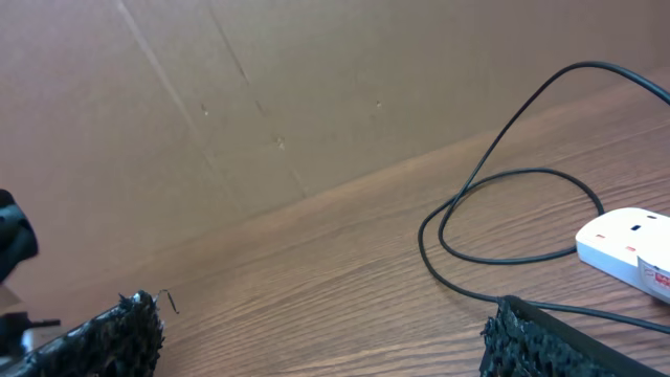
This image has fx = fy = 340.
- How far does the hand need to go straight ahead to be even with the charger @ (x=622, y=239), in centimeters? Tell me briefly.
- Close to 15.4 cm.
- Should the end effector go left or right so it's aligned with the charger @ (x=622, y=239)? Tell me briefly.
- Right, I think.
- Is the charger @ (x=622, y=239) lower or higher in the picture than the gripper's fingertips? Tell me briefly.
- The charger @ (x=622, y=239) is higher in the picture.
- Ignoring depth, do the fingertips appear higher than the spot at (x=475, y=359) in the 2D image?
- Yes.
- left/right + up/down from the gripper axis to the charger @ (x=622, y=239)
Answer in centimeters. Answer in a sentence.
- The gripper should go 22.9 cm to the right and 7.7 cm down.
